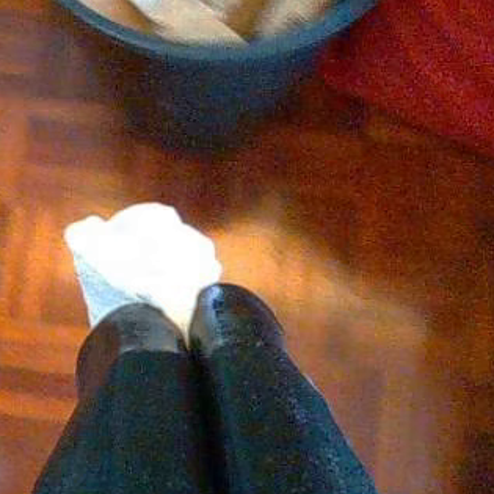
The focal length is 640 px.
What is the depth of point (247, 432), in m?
0.062
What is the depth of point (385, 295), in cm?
66.5
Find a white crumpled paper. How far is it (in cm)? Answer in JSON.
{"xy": [140, 253], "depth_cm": 9.9}
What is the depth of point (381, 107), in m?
0.682
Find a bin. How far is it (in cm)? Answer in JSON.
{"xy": [206, 3], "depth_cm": 57.1}
